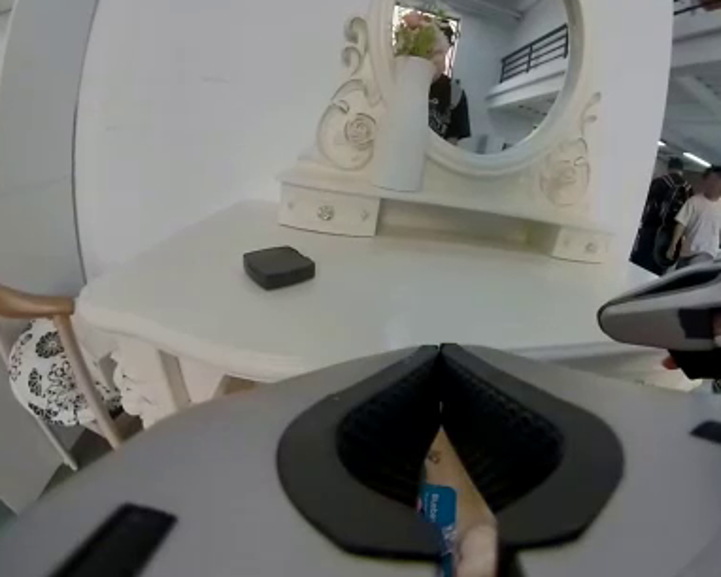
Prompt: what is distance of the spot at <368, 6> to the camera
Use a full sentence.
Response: The estimated depth of the spot at <368, 6> from the camera is 0.393 metres.

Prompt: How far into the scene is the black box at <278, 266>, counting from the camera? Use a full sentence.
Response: The distance from the camera to the black box at <278, 266> comes out to 0.326 metres.

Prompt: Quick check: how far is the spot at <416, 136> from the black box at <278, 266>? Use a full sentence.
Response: The estimated distance from the black box at <278, 266> to the spot at <416, 136> is 0.322 metres.

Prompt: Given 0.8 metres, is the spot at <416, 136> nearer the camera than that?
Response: Yes

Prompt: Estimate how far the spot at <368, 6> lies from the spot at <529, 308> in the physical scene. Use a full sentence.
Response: A straight line from the spot at <529, 308> to the spot at <368, 6> would be 0.624 metres long.

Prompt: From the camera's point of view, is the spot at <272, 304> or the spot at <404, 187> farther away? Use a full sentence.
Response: In this photo, of the spot at <404, 187> and the spot at <272, 304>, the more distant one is the spot at <404, 187>.

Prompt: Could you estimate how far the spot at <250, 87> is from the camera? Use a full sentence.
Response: The distance from the camera to the spot at <250, 87> comes out to 0.510 metres.

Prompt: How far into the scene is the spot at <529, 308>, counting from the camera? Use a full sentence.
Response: The camera is separated from the spot at <529, 308> by 0.335 metres.

